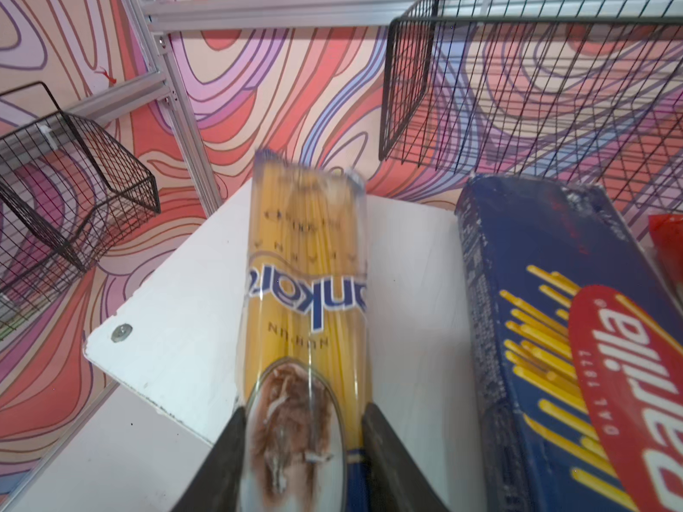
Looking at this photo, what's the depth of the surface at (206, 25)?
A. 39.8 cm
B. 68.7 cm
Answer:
A
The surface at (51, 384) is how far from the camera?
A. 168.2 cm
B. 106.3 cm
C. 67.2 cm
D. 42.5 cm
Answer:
D
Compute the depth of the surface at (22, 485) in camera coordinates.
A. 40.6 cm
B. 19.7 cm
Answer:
A
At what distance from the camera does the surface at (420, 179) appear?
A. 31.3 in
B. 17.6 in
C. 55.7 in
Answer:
B
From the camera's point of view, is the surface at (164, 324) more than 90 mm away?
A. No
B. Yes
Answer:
B
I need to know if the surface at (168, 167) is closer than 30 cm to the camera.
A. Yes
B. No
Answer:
B
